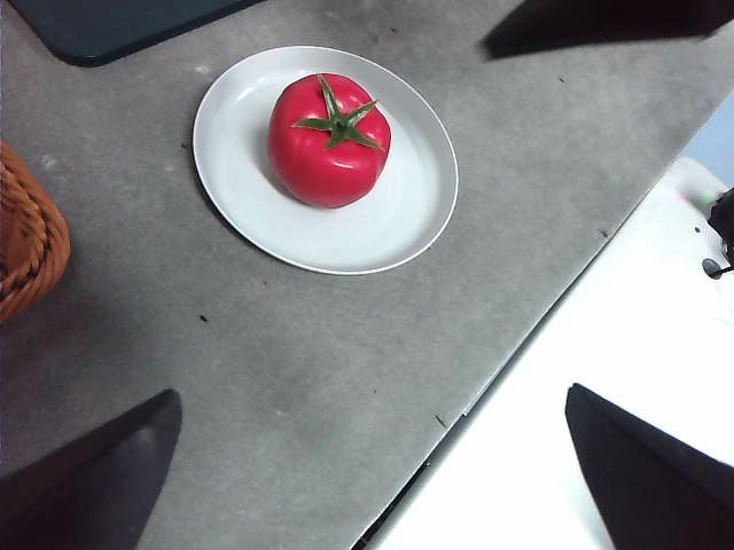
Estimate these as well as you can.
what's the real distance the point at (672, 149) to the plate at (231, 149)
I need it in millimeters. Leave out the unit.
417
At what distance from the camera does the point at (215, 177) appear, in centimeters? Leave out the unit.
34.3
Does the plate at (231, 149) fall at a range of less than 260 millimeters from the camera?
no
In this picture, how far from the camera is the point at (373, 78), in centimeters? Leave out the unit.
41.1
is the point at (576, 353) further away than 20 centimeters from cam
yes
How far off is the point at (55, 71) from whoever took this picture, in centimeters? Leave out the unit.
34.5
